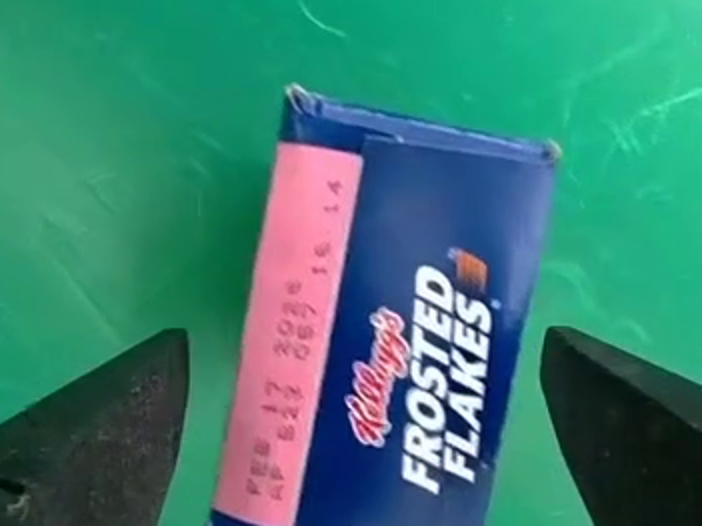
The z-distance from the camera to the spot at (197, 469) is 8.6 inches.
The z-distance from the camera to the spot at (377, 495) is 4.0 inches.
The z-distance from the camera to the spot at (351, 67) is 8.5 inches.
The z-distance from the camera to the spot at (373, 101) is 8.6 inches.
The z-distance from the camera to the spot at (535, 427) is 9.0 inches.
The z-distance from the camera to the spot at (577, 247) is 9.0 inches.
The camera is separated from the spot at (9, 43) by 8.1 inches.
